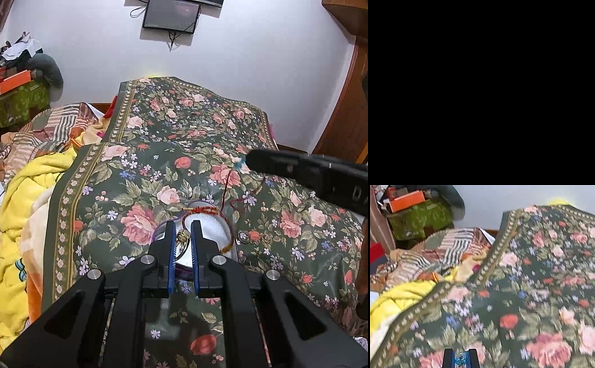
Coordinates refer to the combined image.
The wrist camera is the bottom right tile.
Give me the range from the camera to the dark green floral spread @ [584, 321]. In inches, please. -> 10.4 inches.
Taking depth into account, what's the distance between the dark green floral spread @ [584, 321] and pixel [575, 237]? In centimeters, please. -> 44.3 centimeters.
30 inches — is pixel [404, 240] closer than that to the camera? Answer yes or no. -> No.
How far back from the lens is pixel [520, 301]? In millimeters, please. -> 318 millimeters.
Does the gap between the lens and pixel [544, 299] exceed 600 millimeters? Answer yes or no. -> No.
